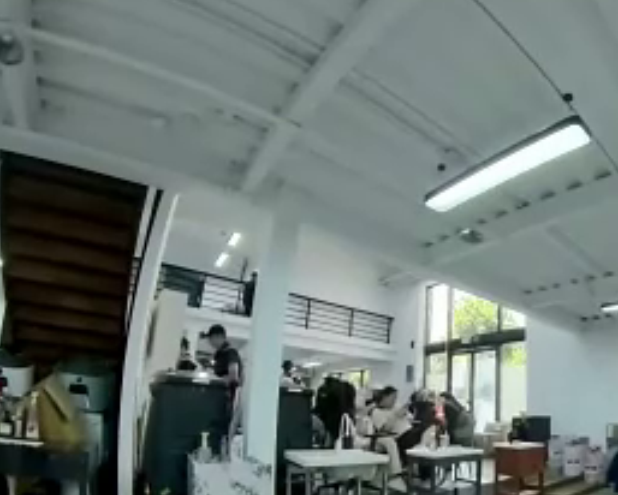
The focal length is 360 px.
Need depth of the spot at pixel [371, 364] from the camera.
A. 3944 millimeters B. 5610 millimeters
B.

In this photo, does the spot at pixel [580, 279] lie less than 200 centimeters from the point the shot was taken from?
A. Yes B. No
B.

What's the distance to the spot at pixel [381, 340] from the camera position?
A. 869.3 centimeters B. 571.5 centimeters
B.

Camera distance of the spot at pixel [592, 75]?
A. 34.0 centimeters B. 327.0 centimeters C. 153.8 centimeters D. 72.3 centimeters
C.

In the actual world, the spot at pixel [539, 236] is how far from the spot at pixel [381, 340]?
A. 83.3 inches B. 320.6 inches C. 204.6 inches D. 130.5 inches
D.

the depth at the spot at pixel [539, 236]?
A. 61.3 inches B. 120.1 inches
B.

